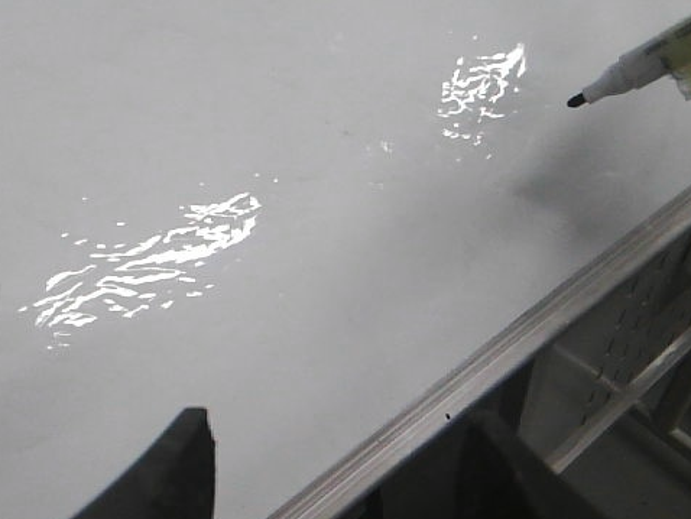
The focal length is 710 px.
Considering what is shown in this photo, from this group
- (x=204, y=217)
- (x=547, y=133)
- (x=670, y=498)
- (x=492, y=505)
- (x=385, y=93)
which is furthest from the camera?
(x=670, y=498)

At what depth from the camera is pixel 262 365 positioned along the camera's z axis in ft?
0.95

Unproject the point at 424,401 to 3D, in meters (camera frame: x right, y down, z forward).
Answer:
(0.036, 0.065, 0.327)

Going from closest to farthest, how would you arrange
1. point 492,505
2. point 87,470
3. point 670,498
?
1. point 492,505
2. point 87,470
3. point 670,498

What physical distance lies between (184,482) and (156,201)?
191 mm

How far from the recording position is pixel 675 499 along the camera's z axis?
3.832 ft

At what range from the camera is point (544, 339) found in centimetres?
35.6

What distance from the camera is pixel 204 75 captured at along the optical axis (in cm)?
27.7

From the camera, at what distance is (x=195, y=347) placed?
10.88 inches

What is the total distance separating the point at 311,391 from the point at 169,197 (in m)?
0.10

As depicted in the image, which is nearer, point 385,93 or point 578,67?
point 385,93

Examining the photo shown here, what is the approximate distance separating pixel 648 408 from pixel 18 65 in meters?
1.15

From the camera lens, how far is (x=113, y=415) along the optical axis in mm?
261

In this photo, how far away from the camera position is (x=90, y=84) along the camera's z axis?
256 millimetres

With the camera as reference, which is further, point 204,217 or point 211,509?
point 204,217

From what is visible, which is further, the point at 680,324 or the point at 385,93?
the point at 680,324

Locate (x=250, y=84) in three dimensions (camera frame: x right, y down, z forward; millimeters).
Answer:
(-38, -70, 287)

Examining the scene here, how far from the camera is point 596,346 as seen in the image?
61.3 centimetres

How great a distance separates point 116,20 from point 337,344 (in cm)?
15.4

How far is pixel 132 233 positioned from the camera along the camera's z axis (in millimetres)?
264

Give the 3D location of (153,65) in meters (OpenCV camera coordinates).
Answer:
(-0.072, -0.073, 0.267)

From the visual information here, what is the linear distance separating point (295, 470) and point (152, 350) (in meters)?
0.08

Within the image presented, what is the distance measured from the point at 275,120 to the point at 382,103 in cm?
5.3
